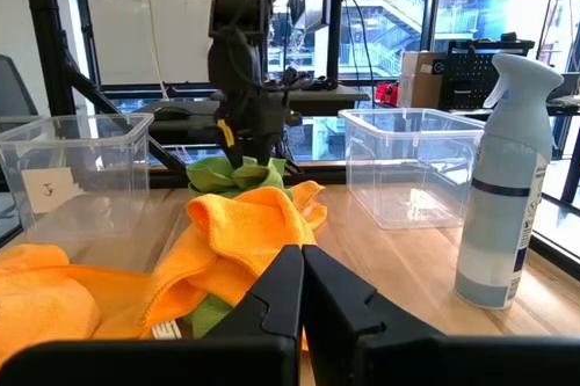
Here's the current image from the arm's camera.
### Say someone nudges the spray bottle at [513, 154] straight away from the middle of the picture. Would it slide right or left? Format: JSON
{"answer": "right"}

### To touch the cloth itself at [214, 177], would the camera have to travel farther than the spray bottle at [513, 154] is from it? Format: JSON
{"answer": "yes"}

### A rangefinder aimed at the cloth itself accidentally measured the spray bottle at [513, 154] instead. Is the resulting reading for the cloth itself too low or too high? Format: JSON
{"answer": "too low"}

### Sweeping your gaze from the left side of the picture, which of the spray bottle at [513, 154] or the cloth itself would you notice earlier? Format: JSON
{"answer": "the cloth itself"}

